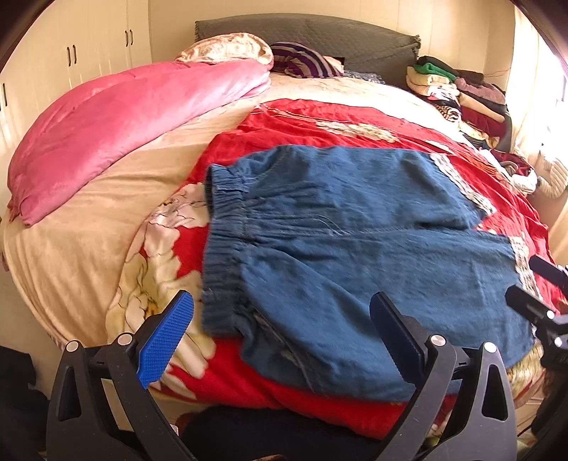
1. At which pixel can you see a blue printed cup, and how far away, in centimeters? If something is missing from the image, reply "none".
none
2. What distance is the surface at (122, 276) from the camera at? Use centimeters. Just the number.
19.8
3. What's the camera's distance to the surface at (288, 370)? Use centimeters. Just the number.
13.9
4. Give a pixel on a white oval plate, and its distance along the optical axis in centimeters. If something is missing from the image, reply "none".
none
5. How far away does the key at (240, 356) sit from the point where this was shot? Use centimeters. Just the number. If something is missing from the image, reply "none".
none
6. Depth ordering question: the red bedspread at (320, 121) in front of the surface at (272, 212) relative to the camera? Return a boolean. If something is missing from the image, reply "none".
False
